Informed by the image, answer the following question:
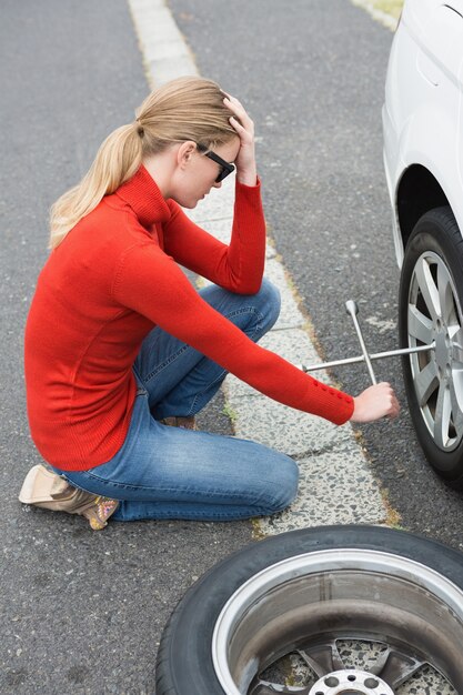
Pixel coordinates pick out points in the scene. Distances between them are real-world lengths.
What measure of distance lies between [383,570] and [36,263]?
109 inches

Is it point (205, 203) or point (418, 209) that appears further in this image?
point (205, 203)

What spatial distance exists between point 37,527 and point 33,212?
2.61 m

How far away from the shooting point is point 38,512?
292 centimetres

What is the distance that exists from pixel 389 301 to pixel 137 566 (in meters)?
1.69

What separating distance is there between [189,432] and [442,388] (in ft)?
2.41

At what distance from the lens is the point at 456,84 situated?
95.0 inches

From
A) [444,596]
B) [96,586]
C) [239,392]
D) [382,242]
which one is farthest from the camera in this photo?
[382,242]

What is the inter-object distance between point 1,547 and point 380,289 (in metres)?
1.92

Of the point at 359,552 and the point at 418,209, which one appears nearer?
the point at 359,552

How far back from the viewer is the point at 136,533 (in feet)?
9.20

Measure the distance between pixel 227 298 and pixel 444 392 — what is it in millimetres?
731

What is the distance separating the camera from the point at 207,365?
2963 mm

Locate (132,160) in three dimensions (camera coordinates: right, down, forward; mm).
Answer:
(-245, -464, 2361)

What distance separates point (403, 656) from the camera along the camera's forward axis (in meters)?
2.29

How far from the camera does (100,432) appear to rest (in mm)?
2607

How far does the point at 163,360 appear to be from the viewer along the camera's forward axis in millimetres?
2932

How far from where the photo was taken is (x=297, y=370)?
244 centimetres

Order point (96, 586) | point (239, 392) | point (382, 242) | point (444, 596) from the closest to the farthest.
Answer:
point (444, 596), point (96, 586), point (239, 392), point (382, 242)

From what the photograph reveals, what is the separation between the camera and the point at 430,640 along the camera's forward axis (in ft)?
7.35

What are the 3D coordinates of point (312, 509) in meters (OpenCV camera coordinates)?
(0.24, 0.48, 2.84)

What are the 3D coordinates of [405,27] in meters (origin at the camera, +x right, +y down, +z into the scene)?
(0.54, -1.00, 2.97)
